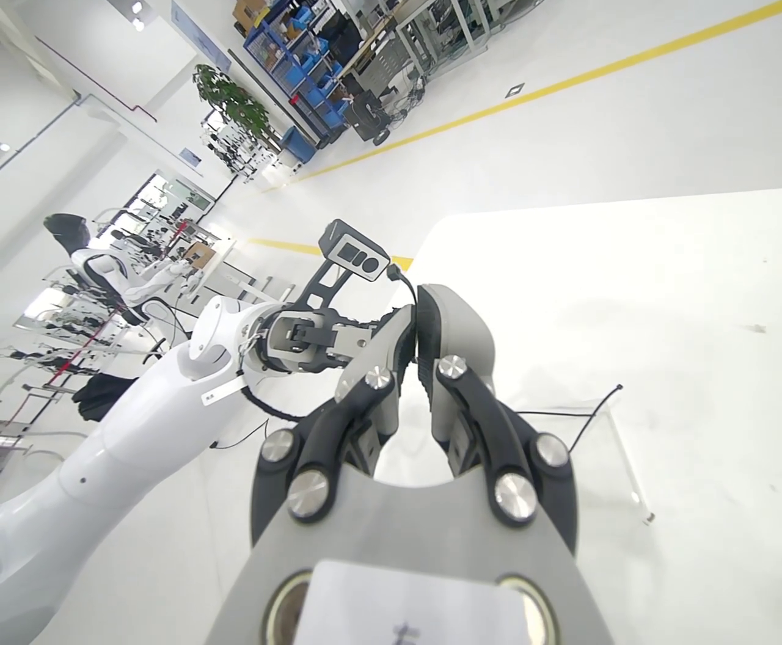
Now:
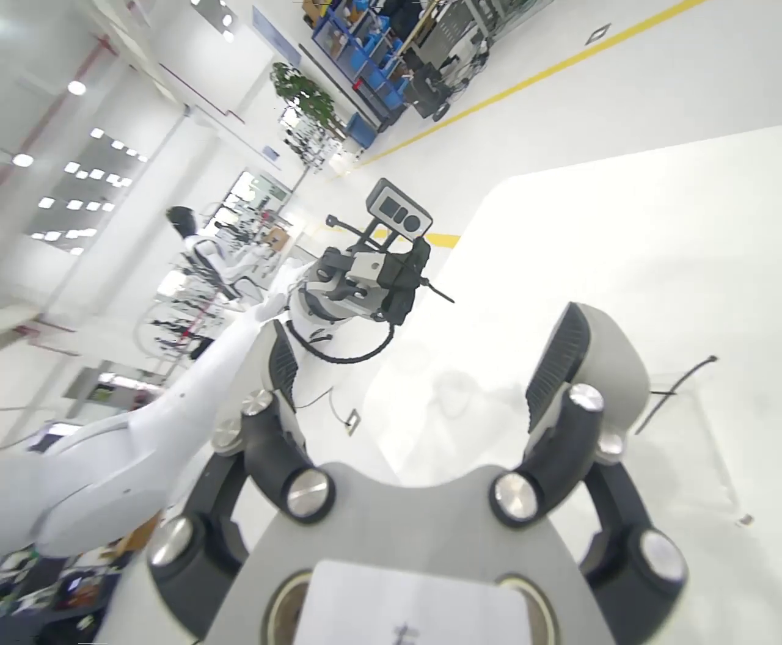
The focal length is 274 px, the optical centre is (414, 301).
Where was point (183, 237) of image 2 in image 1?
[69, 251]
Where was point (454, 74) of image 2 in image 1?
[393, 104]
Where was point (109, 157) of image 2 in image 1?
out of view
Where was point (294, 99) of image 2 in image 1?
[222, 104]
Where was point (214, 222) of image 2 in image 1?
[111, 231]
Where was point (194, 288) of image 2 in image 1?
[79, 309]
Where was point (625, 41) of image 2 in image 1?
[535, 100]
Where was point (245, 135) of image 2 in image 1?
[158, 135]
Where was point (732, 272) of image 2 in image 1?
[624, 313]
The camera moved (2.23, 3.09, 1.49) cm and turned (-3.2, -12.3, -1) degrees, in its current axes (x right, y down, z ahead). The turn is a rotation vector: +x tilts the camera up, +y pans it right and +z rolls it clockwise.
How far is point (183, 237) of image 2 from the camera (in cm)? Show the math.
Same point in image 1: (69, 251)
Lens distortion: small
Without the rotation = (69, 251) rotated by (3.2, 12.3, 1) degrees = (188, 242)
Disparity in x = 188 − 183 = 5 px, too small to triangulate
Depth by eye ≈ 228.3 cm
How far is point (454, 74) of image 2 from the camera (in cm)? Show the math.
Same point in image 1: (393, 104)
Lens distortion: small
Without the rotation = (393, 104) rotated by (3.2, 12.3, 1) degrees = (456, 78)
Disparity in y = 78 − 74 = 4 px, too small to triangulate
Depth by eye ≈ 353.2 cm
